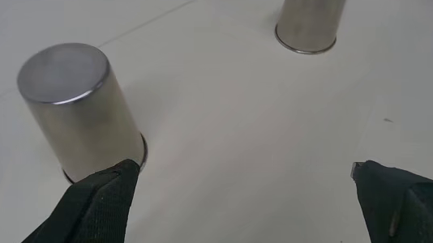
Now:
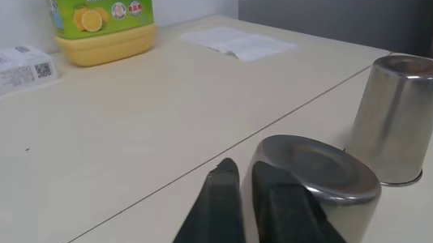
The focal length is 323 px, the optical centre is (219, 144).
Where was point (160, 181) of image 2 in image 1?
out of view
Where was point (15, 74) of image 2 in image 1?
out of view
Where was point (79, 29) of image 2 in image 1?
out of view
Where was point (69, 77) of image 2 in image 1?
out of view
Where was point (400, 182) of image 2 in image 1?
out of view
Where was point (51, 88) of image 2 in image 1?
out of view
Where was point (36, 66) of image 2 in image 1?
out of view
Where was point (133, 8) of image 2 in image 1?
out of view
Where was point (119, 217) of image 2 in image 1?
out of view
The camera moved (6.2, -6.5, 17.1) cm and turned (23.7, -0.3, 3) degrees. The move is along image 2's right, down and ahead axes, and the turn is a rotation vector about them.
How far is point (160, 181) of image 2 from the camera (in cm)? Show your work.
In image 1: out of view, so can't triangulate
Depth by eye ≈ 24.5 cm
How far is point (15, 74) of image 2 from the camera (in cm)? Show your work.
In image 1: out of view, so can't triangulate
Depth by eye ≈ 40.3 cm
